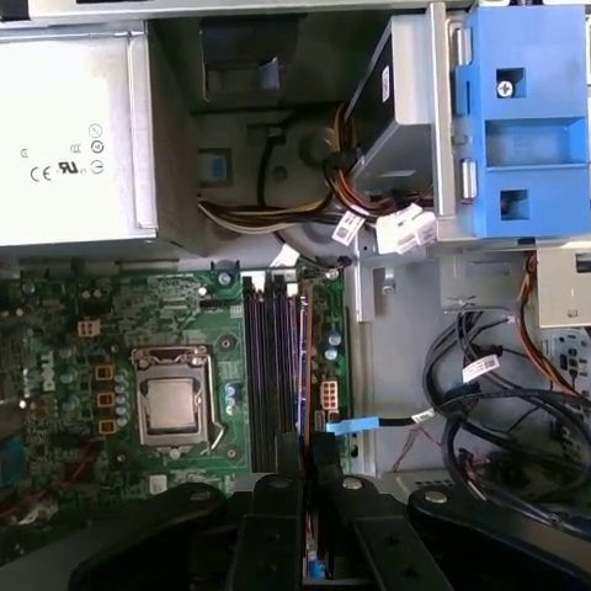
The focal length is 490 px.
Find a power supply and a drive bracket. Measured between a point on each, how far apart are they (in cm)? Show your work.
Power supply: pixel (9, 137), depth ≈ 18.2 cm
Drive bracket: pixel (525, 123), depth ≈ 17.5 cm
Offset across the image ≈ 19.1 cm
Depth offset = 18.2 - 17.5 = 0.7 cm
Distance = √(offset across the image² + depth offset²) = √(19.1² + 0.7²) = 19.1 cm
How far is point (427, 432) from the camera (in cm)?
34.5
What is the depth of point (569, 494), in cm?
28.0
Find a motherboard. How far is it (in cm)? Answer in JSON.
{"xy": [70, 320], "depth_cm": 32.9}
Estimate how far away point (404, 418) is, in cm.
35.0
